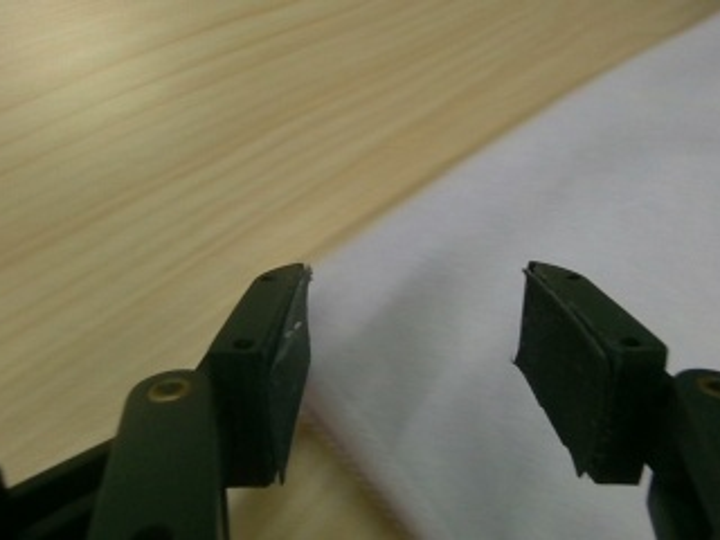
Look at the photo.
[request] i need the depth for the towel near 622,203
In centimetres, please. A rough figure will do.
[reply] The camera is 19 cm from the towel near 622,203.
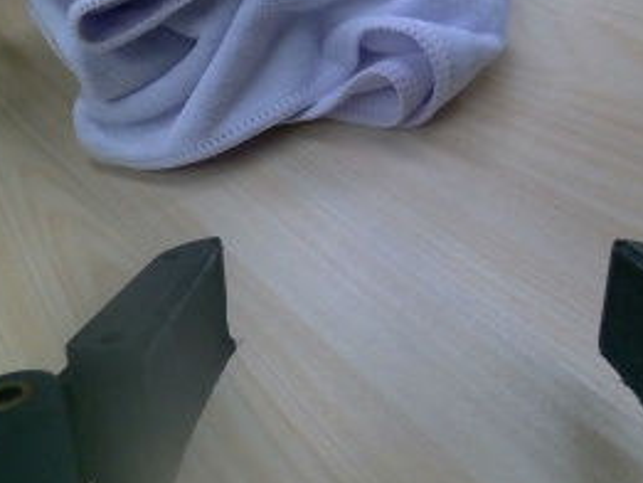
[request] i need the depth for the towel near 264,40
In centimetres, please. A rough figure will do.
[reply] The camera is 19 cm from the towel near 264,40.
